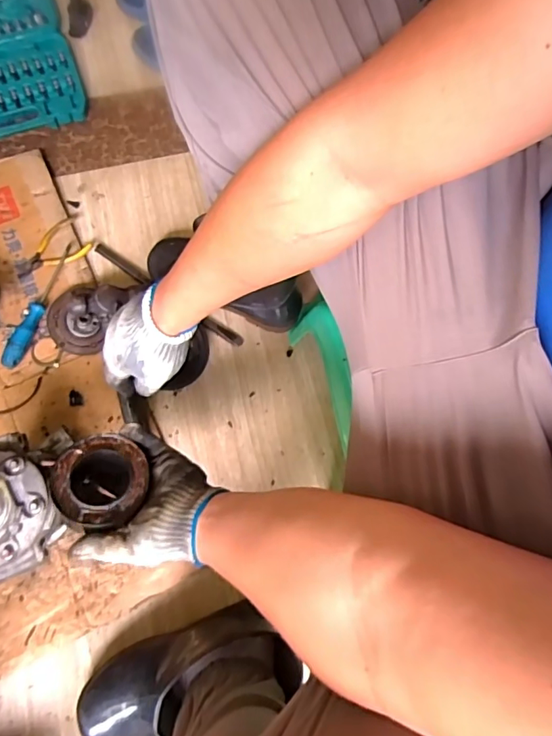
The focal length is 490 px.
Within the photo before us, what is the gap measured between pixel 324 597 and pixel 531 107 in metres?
0.273

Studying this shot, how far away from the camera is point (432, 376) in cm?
33.0

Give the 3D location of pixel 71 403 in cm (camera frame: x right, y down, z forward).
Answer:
(-28.6, 4.6, 68.0)

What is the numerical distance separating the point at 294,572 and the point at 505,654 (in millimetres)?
135

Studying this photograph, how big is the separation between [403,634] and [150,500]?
30.8 centimetres

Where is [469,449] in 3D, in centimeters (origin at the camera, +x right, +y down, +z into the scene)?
(11.4, 4.6, 31.1)

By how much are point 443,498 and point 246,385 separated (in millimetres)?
439

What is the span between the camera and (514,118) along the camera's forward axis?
22.9 centimetres

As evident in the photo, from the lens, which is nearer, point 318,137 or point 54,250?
point 318,137

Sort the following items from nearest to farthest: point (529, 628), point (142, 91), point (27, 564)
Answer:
point (529, 628) → point (27, 564) → point (142, 91)

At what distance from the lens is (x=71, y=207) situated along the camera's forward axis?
75.0 centimetres

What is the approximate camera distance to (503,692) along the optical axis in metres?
0.203

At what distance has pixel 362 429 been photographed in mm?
378

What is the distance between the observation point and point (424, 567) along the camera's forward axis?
9.96 inches

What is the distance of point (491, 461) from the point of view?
0.301m

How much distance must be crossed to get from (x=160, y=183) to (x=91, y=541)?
550 mm

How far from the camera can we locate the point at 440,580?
0.243 m

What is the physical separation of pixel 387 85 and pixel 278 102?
0.124m

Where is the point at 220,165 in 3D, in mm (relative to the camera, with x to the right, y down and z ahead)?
(-53, -194, 446)

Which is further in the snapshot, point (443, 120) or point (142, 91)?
point (142, 91)

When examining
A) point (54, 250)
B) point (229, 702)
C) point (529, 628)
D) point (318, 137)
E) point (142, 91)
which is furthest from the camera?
point (142, 91)

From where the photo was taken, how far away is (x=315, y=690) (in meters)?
0.312

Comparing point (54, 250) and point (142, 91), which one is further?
point (142, 91)
